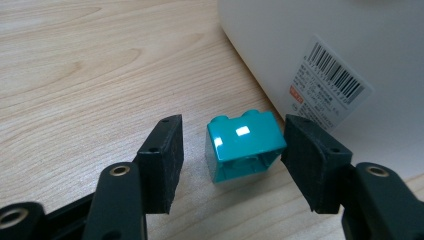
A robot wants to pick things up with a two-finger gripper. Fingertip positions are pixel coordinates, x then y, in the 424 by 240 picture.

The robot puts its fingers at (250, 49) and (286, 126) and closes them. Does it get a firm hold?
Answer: No

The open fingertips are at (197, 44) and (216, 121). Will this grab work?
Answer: No

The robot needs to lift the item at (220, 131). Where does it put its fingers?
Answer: [[228, 115], [253, 194]]

